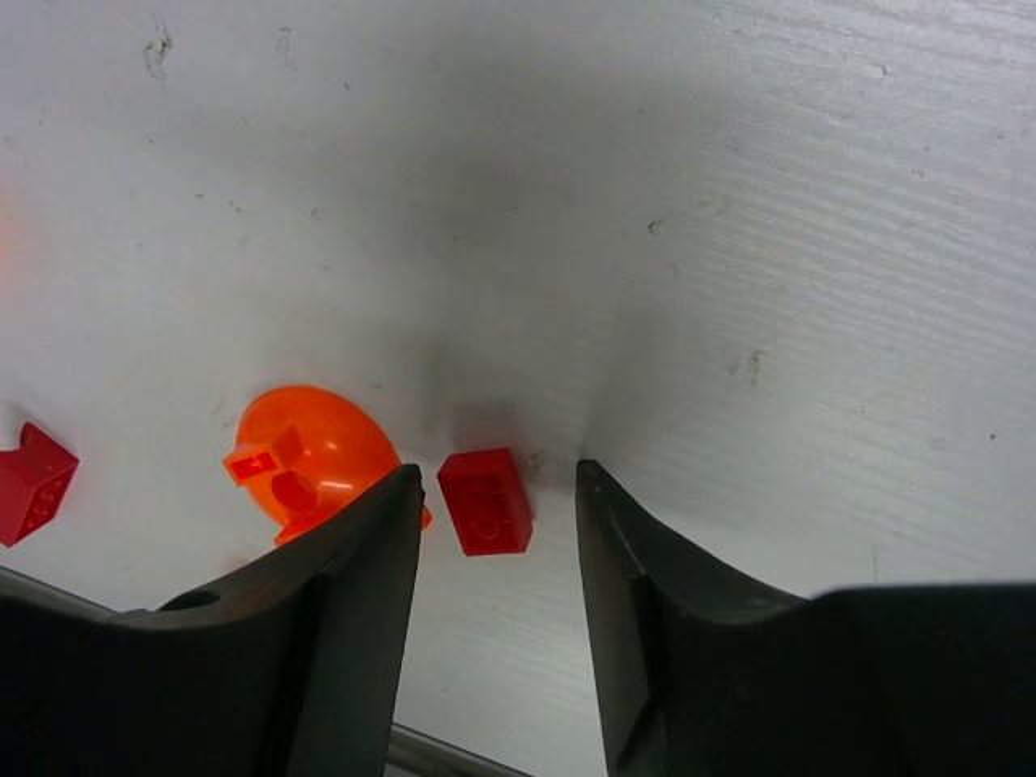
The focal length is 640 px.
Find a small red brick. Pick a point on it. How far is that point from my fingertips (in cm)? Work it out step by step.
Where the fingertips would meet: pixel (498, 476), depth ≈ 14.9 cm
Small red brick: pixel (486, 502), depth ≈ 14.8 cm
Forward = object depth - fingertip depth = 14.8 - 14.9 = -0.1 cm
Right of the fingertips ≈ -0.3 cm
Down from the fingertips ≈ 0.6 cm
Total distance = √(forward² + right² + down²) = √((-0.1)² + (-0.3)² + 0.6²) = 0.7 cm
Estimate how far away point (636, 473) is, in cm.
14.6
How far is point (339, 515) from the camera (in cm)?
10.9
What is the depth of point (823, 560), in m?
0.144
